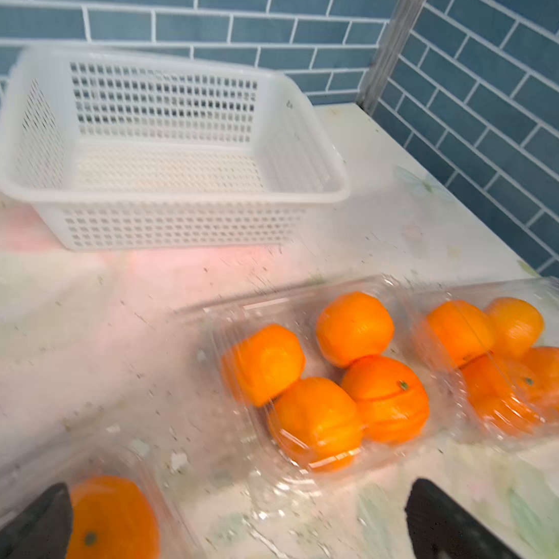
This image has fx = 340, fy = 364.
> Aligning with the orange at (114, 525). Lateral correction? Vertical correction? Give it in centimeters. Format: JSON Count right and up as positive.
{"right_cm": -7.4, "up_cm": -12.1}
